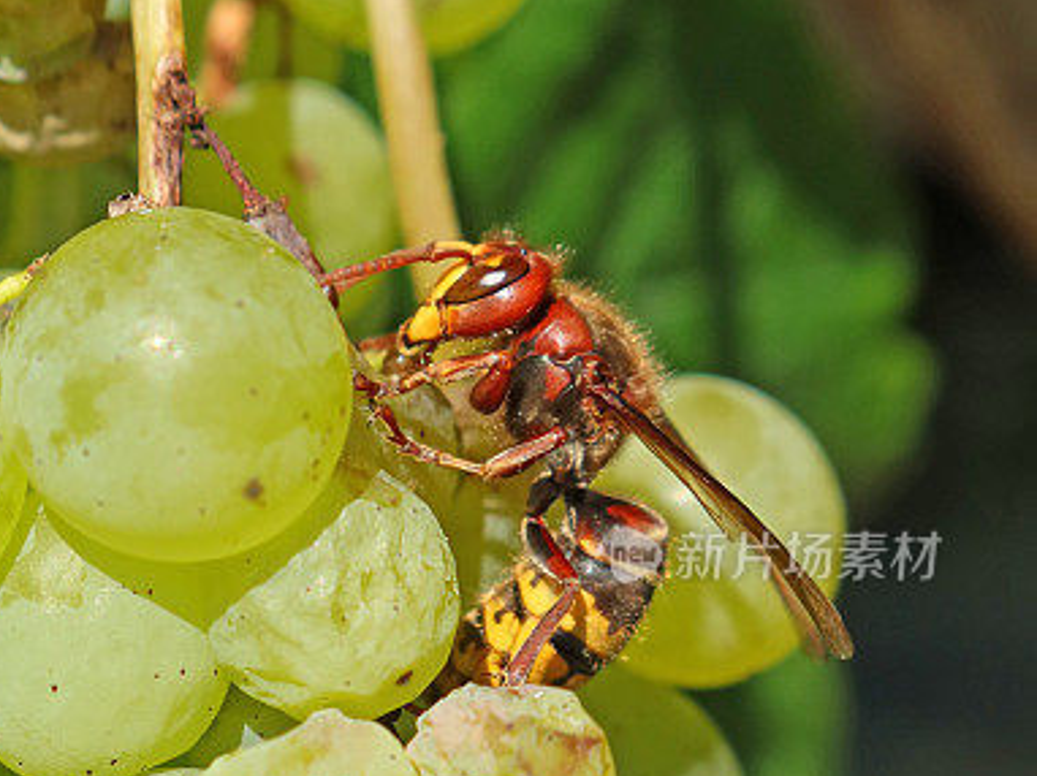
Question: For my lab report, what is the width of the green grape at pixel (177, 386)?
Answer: I'd put it at 0.6 inches.

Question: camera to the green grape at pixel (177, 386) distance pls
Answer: The green grape at pixel (177, 386) sits about 5.4 inches away.

